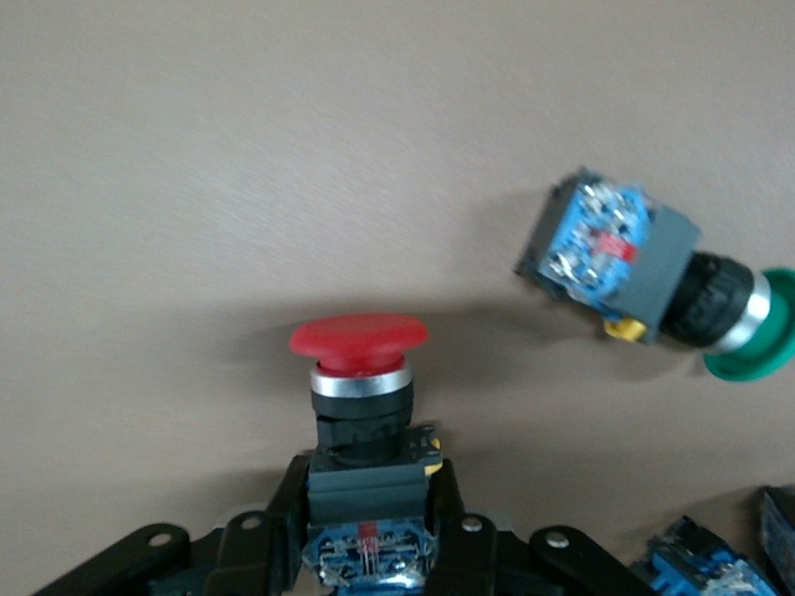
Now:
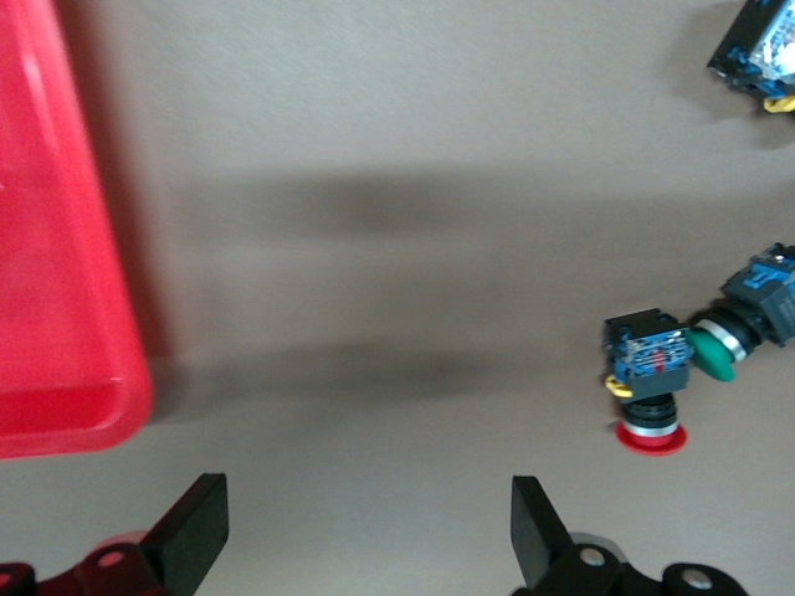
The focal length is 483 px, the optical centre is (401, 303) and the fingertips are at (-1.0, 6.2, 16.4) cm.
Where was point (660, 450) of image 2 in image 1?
out of view
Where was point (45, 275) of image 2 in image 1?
out of view
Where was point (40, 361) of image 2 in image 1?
out of view
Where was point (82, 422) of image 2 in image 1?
out of view
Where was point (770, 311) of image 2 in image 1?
out of view
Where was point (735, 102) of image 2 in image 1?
[567, 318]
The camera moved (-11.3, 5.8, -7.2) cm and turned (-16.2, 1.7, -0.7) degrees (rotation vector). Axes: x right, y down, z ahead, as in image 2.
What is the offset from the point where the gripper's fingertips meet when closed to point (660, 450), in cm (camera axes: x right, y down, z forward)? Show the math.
In image 1: out of view, so can't triangulate
Depth by eye ≈ 27.0 cm
Right of the camera = (x − centre x) × depth ÷ focal length = (660 − 401) × 27.0 ÷ 483 = 14.5 cm
Down from the camera = (y − centre y) × depth ÷ focal length = (450 − 303) × 27.0 ÷ 483 = 8.2 cm
Offset = (right, down, depth) − fingertips = (14.5, 8.2, 27.0) − (-1.0, 6.2, 16.4) = (15.5, 2.0, 10.6) cm
If I closed now, would that point be between the fingertips? no
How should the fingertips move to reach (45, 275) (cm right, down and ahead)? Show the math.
In image 1: out of view, so can't triangulate
Depth by eye ≈ 23.6 cm
Right of the camera ≈ -17.6 cm
Down from the camera ≈ -1.4 cm
Offset = (right, down, depth) − fingertips = (-17.6, -1.4, 23.6) − (-1.0, 6.2, 16.4) = (-16.6, -7.6, 7.2) cm
If I closed now, would that point be between the fingertips? no
